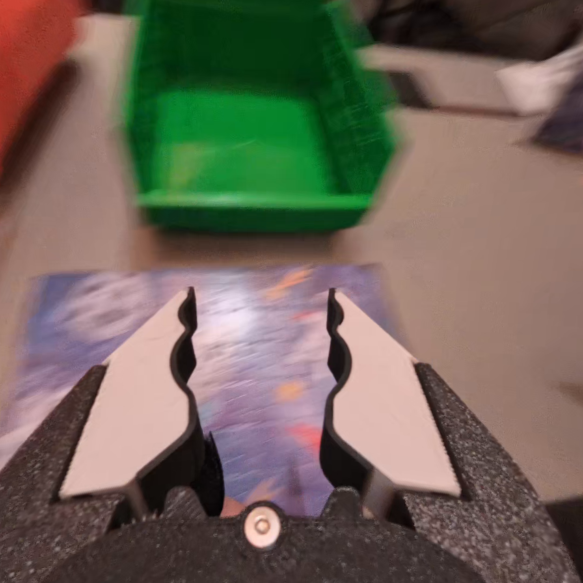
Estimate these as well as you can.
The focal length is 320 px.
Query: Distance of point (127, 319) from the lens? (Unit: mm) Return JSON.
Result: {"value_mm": 242}
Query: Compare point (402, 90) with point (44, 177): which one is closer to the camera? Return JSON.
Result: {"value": "point (44, 177)"}
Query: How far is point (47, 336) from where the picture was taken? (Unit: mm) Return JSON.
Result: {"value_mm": 222}
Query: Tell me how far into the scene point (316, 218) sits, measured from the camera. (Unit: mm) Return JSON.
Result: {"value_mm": 297}
